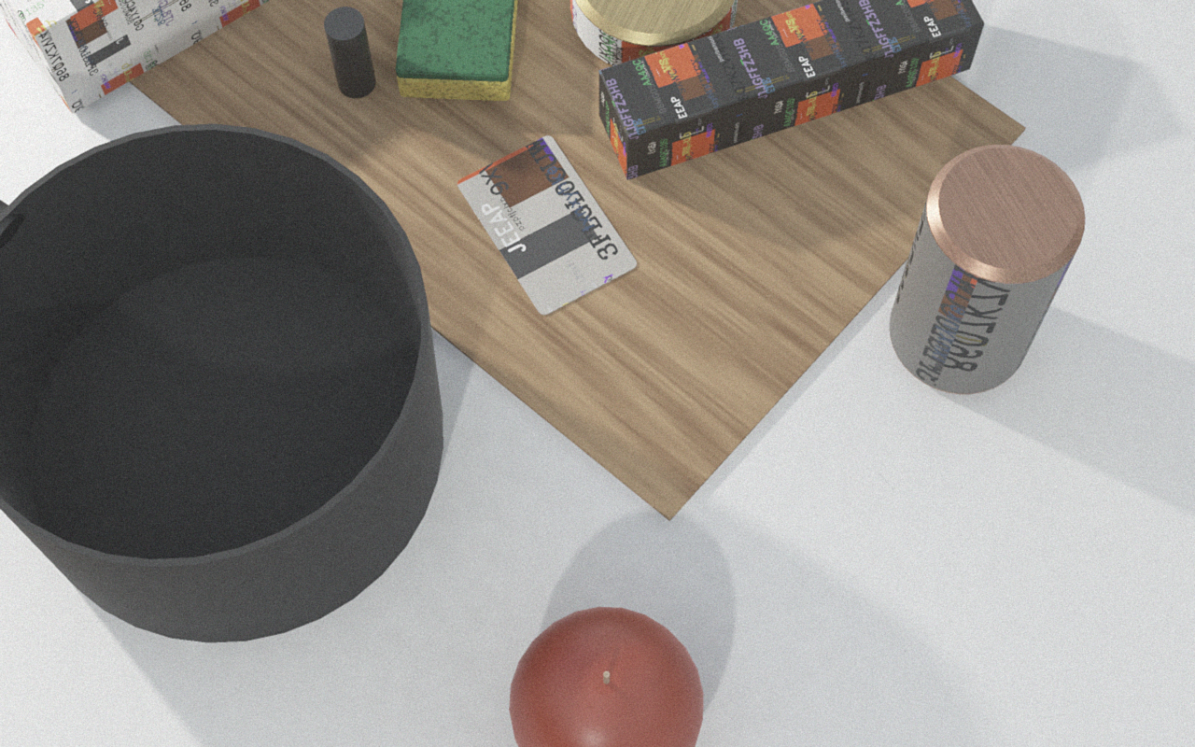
<question>Depth of pixel (611, 111) from the viewer in cm? Leave out the unit.</question>
<answer>89.8</answer>
<question>The can at pixel (984, 267) closer than 37 centimetres to the lens? (Y/N)</question>
<answer>N</answer>
<question>Measure how far the can at pixel (984, 267) and the box at pixel (779, 75) are from each other. (in cm) Leave out the unit.</question>
<answer>17.8</answer>
<question>Compute the depth of the card at pixel (546, 225) in camera coordinates. (in cm) Leave out the unit.</question>
<answer>90.7</answer>
<question>Need depth of the box at pixel (779, 75) from the camera. (in cm) Leave out the unit.</question>
<answer>89.3</answer>
